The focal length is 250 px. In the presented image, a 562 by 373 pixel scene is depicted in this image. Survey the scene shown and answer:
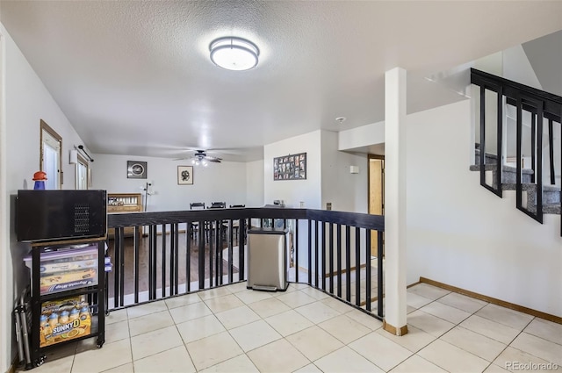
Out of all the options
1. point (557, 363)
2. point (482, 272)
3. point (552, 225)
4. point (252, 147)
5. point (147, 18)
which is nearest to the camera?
point (147, 18)

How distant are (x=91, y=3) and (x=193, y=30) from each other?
532 millimetres

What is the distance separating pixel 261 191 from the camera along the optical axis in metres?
9.09

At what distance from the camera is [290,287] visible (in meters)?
3.24

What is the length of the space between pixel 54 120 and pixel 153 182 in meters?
5.53

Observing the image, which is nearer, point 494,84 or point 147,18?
point 147,18

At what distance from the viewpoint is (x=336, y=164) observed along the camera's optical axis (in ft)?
14.9

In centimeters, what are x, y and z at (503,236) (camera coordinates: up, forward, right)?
(-55, 278, 244)

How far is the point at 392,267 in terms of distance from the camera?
221 cm

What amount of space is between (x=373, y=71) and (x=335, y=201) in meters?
2.62

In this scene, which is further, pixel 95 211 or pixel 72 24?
pixel 95 211

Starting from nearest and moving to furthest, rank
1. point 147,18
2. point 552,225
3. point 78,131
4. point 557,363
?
point 147,18
point 557,363
point 552,225
point 78,131

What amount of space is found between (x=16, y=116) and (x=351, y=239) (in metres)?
4.47

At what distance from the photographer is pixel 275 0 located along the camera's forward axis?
138cm

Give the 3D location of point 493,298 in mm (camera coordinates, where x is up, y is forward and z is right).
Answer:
(-1260, 2846, 2387)

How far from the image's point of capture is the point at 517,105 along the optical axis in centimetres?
261

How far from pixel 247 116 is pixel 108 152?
561 cm

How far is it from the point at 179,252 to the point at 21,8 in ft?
16.7

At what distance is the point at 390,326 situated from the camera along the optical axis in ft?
7.29

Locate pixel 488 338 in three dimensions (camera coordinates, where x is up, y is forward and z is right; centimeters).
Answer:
(-130, 216, 177)

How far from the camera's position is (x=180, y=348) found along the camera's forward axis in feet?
6.53

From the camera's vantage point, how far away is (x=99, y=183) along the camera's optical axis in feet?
24.8

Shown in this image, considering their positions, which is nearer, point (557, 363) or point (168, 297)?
point (557, 363)
